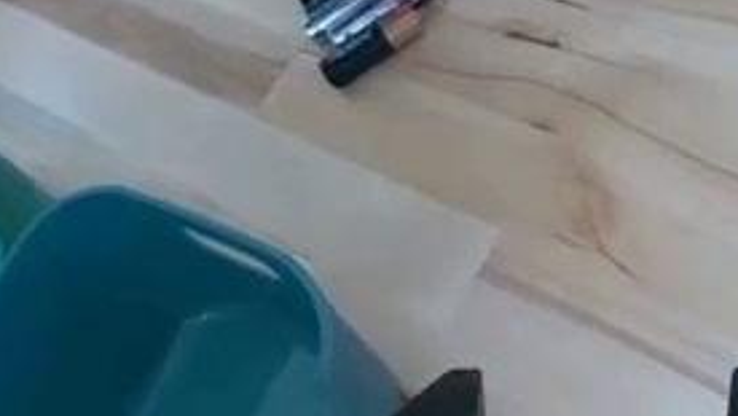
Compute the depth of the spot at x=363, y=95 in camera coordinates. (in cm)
40.3 cm
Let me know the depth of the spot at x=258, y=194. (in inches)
16.0 in
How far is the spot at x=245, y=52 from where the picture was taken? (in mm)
456 mm
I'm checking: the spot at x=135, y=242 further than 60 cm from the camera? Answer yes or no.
no
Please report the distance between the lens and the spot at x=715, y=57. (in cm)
32.1 cm
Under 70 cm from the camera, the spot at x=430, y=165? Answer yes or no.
yes
